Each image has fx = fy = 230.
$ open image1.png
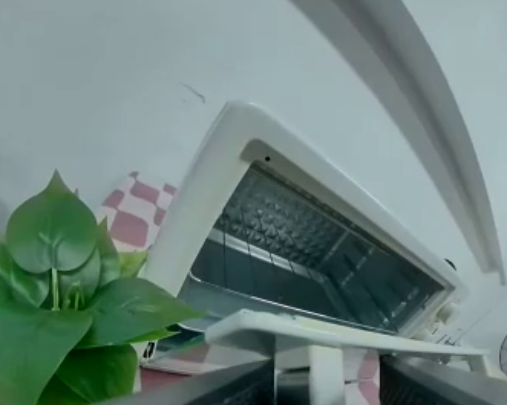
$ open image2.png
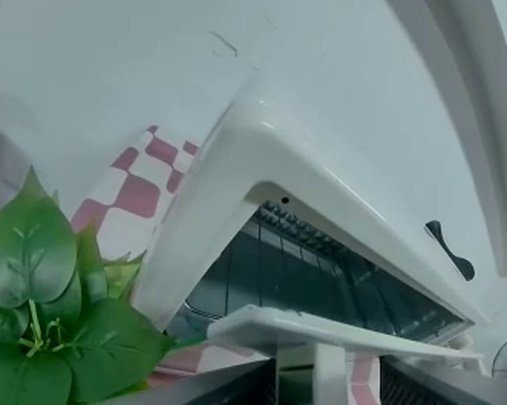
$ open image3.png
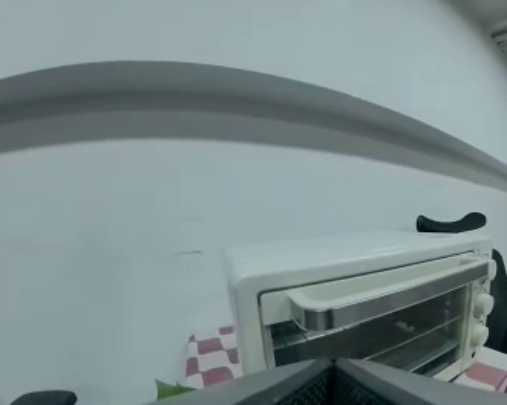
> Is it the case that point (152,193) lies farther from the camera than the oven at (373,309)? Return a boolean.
true
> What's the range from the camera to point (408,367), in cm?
~22.1 cm
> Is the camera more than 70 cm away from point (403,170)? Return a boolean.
true
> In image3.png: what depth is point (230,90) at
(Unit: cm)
~71.5 cm
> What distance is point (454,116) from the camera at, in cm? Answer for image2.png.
~53.7 cm
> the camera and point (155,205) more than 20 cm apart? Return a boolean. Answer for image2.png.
true
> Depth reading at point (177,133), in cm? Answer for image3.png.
~70.8 cm
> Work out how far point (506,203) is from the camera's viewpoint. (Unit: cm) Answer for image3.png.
~115.6 cm
